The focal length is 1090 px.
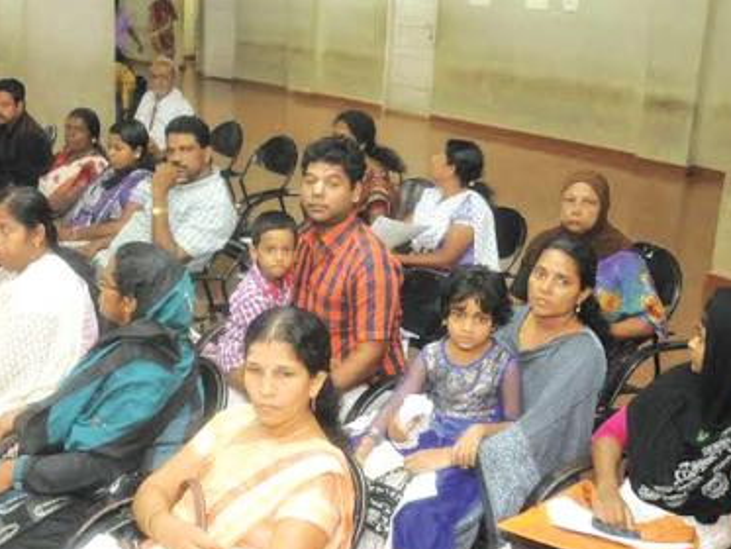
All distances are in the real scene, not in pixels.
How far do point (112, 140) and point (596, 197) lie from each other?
91.2 inches

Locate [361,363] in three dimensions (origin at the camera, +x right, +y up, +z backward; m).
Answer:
(-0.01, -0.25, -3.07)

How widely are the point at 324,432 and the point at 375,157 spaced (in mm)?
2877

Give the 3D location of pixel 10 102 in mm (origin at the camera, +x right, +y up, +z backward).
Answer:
(-1862, 903, -5582)

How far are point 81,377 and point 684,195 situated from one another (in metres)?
7.72

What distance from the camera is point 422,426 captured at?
291 cm

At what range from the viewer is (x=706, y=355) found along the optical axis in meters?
2.56

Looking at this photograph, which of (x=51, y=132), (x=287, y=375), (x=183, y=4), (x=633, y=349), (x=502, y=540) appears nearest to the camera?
(x=287, y=375)

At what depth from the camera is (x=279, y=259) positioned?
349 cm

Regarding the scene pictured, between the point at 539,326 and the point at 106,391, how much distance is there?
1187mm

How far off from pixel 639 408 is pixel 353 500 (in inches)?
32.6

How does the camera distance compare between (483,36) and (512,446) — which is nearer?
(512,446)

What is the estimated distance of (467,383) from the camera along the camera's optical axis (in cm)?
291

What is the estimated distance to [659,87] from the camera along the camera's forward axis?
34.3ft

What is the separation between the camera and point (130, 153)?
16.3 feet

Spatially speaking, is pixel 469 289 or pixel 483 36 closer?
pixel 469 289

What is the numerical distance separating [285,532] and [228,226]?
9.15ft

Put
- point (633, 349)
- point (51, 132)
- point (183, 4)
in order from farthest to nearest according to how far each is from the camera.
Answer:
point (183, 4) > point (51, 132) > point (633, 349)

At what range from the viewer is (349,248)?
3.15m

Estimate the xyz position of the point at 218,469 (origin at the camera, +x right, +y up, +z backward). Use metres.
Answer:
(-0.31, -0.41, -2.26)

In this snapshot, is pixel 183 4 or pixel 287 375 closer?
pixel 287 375

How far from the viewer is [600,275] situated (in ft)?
12.5

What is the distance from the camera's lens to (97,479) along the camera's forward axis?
252 cm
